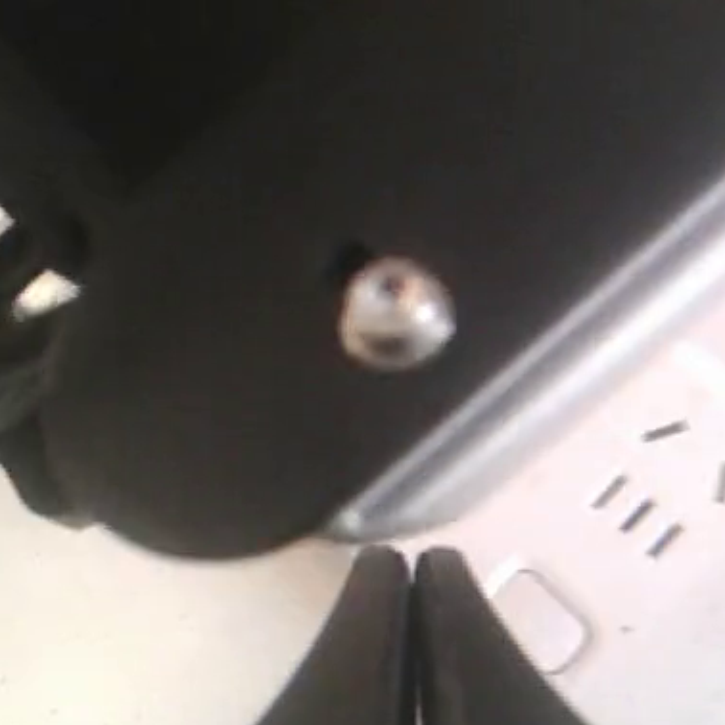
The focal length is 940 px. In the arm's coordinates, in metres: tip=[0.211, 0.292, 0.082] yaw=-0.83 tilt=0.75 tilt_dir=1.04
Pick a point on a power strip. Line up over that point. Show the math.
Power strip: pixel (678, 566)
Spot straight below the gripper: (482, 713)
Error right in the picture ≈ 0.039 m
Error up in the picture ≈ 0.028 m
Picture right, in the arm's axes = (cos(yaw), sin(yaw)) = (cos(-0.83), sin(-0.83)) = (0.675, -0.738)
Picture up, in the arm's axes = (-sin(yaw), cos(yaw)) = (0.738, 0.675)
Move = error right × picture right + error up × picture up = 0.039 × (0.675, -0.738) + 0.028 × (0.738, 0.675) = (0.047, -0.010) m
Target = tip + move = (0.211, 0.292) + (0.047, -0.010) = (0.258, 0.282) m
Distance to move = √(0.047² + (-0.010)²) = 0.048 m
Lined up before the move (within 0.02 m)? 0.048 ≥ 0.02, so no
